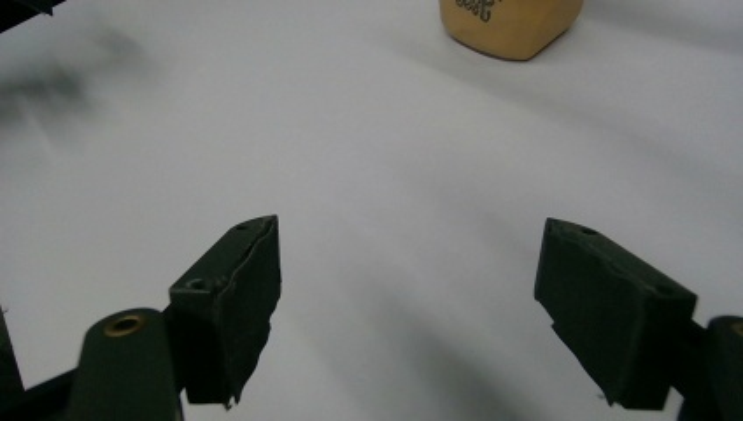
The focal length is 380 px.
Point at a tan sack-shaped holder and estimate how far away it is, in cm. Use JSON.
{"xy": [507, 28], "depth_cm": 21.1}
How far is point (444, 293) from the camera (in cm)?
15.5
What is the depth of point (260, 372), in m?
0.152
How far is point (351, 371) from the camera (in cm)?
14.5
